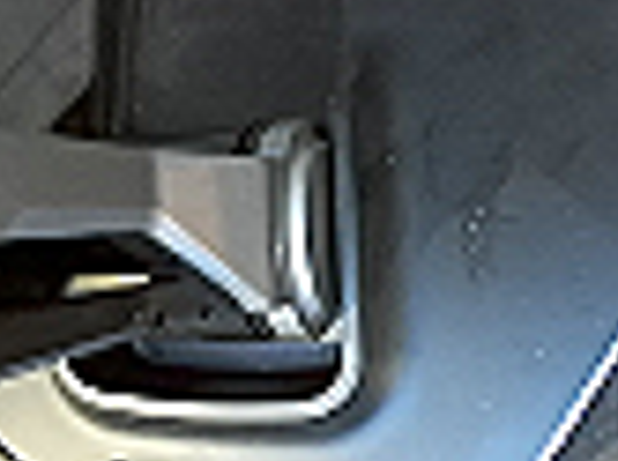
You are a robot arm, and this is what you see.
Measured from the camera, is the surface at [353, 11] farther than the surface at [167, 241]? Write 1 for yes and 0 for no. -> 1
